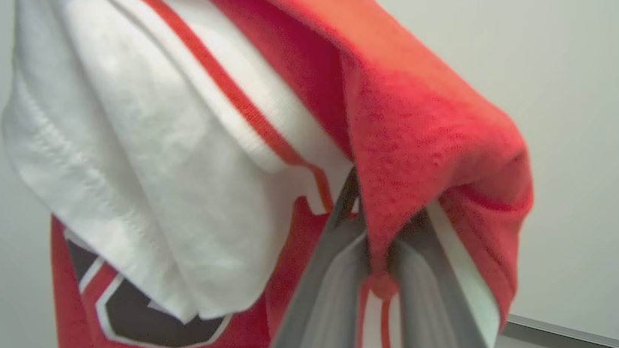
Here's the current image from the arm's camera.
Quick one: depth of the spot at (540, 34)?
approximately 50.1 cm
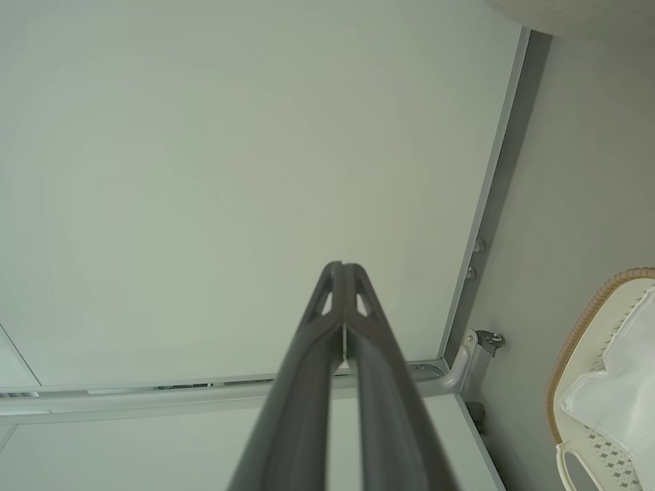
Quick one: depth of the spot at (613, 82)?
approximately 53.6 cm
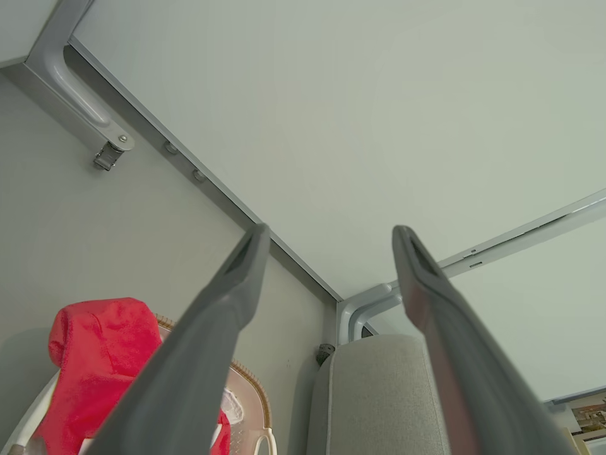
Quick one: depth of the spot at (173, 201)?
approximately 78.3 cm
